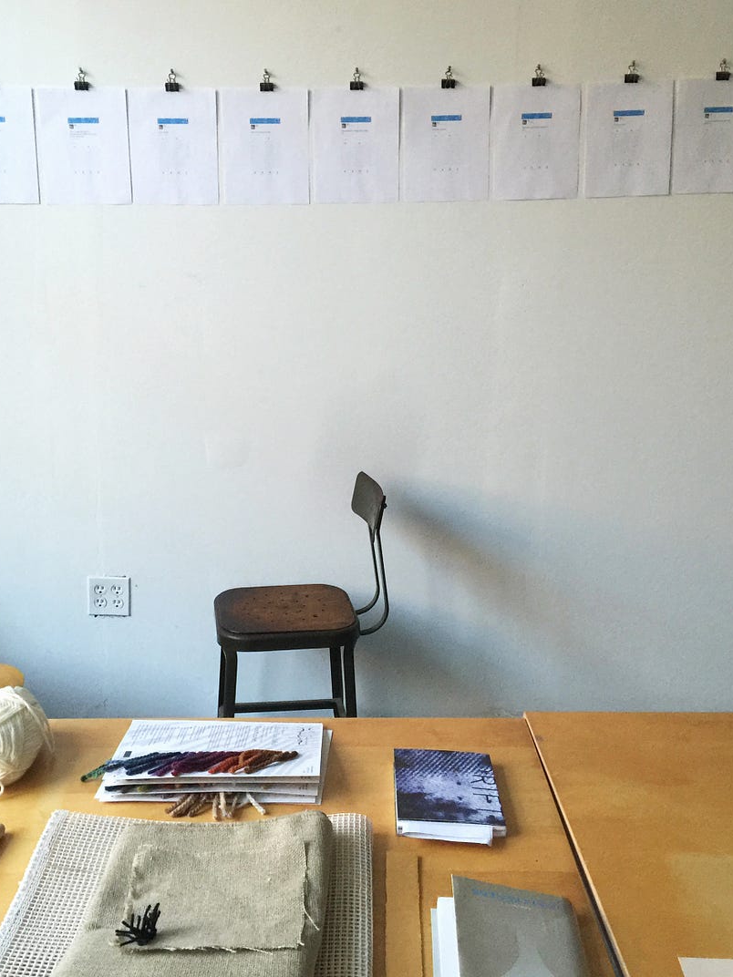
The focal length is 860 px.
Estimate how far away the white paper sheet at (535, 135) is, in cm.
218.2
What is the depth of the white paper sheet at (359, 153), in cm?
219.7
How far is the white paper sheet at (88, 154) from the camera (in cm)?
222.1
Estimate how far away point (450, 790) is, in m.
1.121
